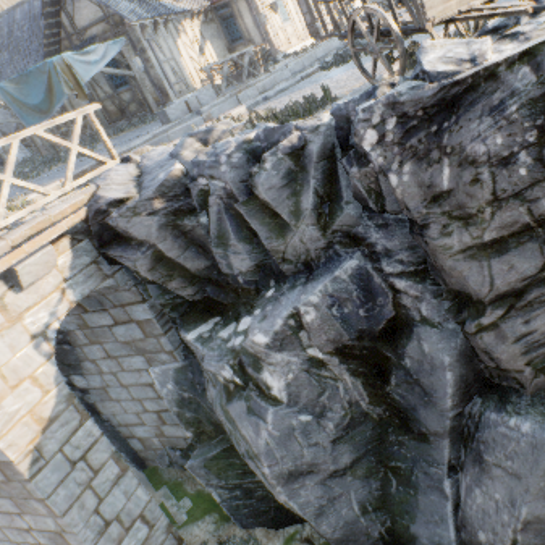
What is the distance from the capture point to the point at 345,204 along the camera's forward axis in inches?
261

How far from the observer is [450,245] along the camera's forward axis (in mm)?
5846

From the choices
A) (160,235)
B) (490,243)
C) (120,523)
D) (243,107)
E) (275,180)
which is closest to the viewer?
(490,243)

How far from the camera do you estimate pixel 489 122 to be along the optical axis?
16.7 feet

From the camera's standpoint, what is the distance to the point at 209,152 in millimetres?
7931

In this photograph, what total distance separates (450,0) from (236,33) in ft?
62.5

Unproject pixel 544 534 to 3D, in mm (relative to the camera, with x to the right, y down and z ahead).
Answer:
(3780, 3617, 6980)

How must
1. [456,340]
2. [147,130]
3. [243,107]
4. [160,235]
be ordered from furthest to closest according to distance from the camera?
[147,130] → [243,107] → [160,235] → [456,340]

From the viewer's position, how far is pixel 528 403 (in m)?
6.53

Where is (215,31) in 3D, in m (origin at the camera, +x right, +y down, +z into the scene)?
(-2.50, -11.13, 23.65)

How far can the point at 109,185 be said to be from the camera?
8.82 metres

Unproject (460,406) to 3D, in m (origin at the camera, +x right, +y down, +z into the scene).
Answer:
(2.56, 1.81, 6.87)

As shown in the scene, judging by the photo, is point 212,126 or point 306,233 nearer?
point 306,233

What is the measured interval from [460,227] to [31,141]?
25.1 m

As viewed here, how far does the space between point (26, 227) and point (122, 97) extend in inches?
612

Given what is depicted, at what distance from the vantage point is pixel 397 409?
7.44 meters

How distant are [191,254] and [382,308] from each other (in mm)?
3213

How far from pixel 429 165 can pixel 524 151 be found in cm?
106

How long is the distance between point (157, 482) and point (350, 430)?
634cm

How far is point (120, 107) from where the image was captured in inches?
875

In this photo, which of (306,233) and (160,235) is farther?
(160,235)

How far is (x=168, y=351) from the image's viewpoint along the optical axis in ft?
34.1

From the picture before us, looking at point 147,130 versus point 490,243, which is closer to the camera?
point 490,243
